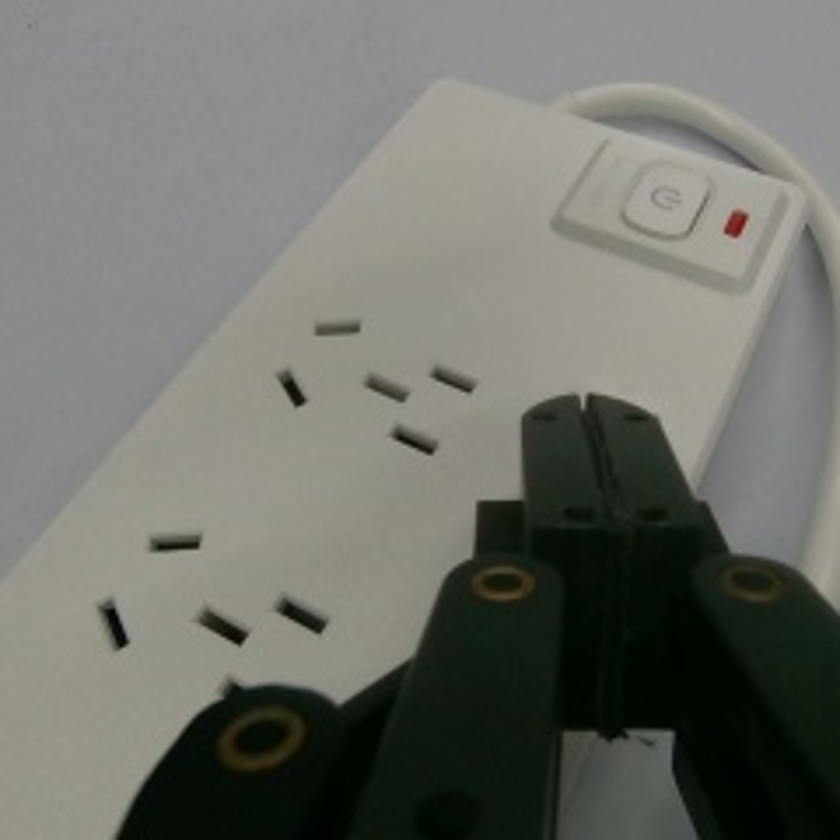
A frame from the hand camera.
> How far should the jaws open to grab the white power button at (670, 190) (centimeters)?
1.4
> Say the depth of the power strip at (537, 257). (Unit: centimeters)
14.1
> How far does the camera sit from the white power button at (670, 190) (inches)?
5.7
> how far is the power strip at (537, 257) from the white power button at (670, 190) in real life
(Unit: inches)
1.2
